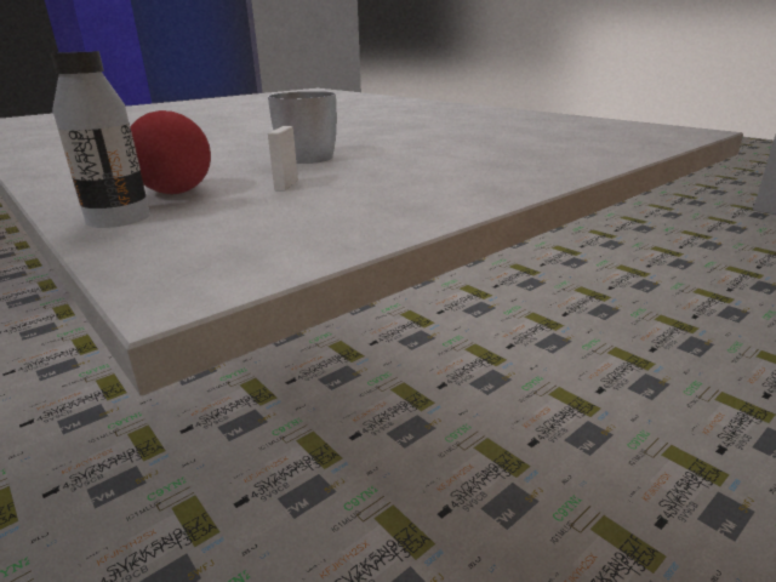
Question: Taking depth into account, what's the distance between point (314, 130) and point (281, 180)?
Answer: roughly 0.110 metres

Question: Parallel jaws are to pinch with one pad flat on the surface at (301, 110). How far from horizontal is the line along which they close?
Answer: roughly 1 degree

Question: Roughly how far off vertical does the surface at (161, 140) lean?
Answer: roughly 28 degrees

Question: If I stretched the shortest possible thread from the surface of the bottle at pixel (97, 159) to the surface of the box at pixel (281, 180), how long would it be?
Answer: roughly 0.107 metres

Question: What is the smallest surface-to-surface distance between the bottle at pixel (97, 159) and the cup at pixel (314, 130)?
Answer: roughly 0.179 metres

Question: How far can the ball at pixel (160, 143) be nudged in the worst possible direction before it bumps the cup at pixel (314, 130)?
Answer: roughly 0.098 metres

